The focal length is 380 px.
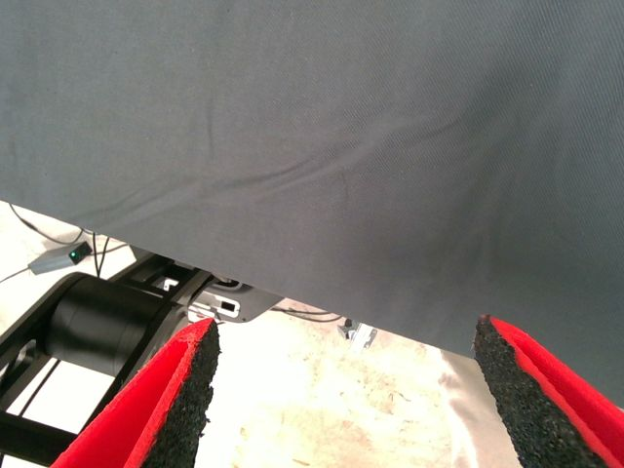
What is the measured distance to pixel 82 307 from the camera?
1.640 ft

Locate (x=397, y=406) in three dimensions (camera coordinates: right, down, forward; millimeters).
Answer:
(372, 745, 1687)

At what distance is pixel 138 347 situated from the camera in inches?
18.48

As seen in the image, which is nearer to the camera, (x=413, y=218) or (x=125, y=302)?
(x=413, y=218)

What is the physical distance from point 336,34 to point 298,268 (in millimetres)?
131

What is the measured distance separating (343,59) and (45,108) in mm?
167

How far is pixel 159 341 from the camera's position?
499 mm

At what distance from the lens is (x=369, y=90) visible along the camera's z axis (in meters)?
0.178

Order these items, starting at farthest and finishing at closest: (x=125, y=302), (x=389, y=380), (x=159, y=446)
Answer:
(x=389, y=380), (x=125, y=302), (x=159, y=446)

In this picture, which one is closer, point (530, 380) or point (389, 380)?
point (530, 380)

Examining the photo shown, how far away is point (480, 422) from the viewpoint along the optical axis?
2.777ft

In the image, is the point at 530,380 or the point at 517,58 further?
the point at 517,58

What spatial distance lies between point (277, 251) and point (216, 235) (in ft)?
0.127

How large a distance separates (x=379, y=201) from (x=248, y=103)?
8.6 cm

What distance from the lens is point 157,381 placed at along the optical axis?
2.85 inches

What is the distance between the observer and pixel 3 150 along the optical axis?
0.735 ft

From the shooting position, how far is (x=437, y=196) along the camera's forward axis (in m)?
0.199

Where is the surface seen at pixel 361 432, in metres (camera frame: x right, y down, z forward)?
(0.225, 0.930, 1.814)

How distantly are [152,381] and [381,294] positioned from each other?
0.593ft

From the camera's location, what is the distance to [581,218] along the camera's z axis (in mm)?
194

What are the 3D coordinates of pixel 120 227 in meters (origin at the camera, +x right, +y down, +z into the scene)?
(-0.125, -0.008, 0.240)

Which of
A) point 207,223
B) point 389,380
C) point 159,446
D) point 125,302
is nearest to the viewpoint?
point 159,446

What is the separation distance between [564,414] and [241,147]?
0.587 feet
